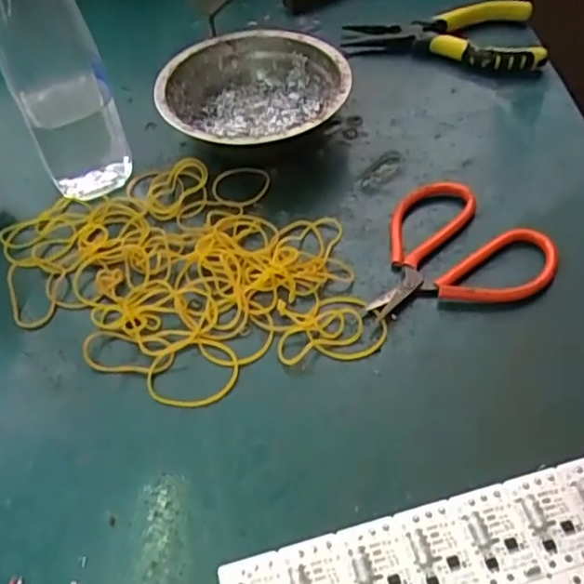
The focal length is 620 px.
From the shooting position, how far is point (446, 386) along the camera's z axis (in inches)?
12.05

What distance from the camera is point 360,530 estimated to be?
264 millimetres

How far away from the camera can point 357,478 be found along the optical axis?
27.9cm

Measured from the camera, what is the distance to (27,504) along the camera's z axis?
0.919ft

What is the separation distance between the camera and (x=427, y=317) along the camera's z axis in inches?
13.03

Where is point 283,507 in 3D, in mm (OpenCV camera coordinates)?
(-4, 95, 272)

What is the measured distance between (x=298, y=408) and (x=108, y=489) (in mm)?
96

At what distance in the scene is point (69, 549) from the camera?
26.5cm

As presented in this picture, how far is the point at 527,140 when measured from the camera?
40.4cm

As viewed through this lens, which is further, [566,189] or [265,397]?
[566,189]

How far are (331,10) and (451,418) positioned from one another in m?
0.36

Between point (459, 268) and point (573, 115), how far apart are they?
0.515ft

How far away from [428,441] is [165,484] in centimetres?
12.3

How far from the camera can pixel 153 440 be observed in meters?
0.29

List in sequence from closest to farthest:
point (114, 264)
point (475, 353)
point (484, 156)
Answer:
point (475, 353) < point (114, 264) < point (484, 156)

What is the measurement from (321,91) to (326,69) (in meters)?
0.01

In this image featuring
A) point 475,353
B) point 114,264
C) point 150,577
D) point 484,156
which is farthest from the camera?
point 484,156

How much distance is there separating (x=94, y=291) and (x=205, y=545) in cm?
15.9

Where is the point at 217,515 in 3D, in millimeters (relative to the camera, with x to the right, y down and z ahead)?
(-33, 98, 271)

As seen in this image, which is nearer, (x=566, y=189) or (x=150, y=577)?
(x=150, y=577)

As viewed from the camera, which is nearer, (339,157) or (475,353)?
(475,353)

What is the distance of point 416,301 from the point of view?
1.103ft

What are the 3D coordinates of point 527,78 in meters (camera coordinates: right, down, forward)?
(0.168, -0.152, 0.439)
